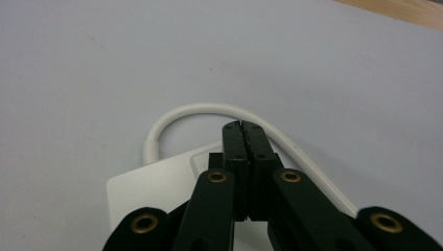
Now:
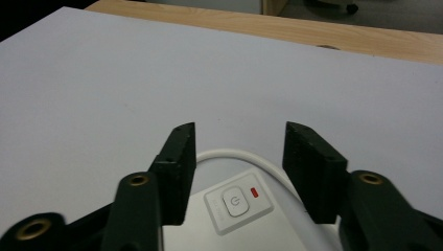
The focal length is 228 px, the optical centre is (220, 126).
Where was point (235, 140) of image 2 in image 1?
[231, 95]
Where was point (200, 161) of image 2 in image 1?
[184, 116]
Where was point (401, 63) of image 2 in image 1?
[424, 31]
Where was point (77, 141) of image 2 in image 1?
[21, 76]
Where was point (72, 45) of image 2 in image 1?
out of view
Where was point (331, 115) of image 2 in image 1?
[345, 79]
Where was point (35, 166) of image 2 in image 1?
out of view
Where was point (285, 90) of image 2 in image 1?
[293, 44]
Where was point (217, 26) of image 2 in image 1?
out of view
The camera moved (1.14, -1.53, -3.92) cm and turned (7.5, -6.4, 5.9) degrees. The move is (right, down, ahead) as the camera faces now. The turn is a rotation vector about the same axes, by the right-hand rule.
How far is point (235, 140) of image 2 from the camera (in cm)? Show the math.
Same point in image 1: (231, 95)
Lens distortion: small
With the camera's turn undone = (231, 95) rotated by (-7.5, 6.4, -5.9) degrees = (255, 123)
Disparity in x = 255 - 235 = 20 px
Pixels from centre = 255 - 220 = 35 px
Depth = (focal length × move right - pixels from centre × move ahead) / disparity = (228 × 1.14 - 35 × (-3.92)) / 20 = (259.92 - (-137.2)) / 20 = 397.12 / 20 = 19.9 cm
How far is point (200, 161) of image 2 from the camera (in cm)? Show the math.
Same point in image 1: (184, 116)
Lens distortion: small
With the camera's turn undone = (184, 116) rotated by (-7.5, 6.4, -5.9) degrees = (210, 148)
Disparity in y = 148 - 161 = -13 px
Pixels from centre = 148 - 126 = 22 px
Depth = (focal length × move down - pixels from centre × move ahead) / disparity = (228 × (-1.53) - 22 × (-3.92)) / (-13) = (-348.84 - (-86.24)) / (-13) = -262.6 / (-13) = 20.2 cm
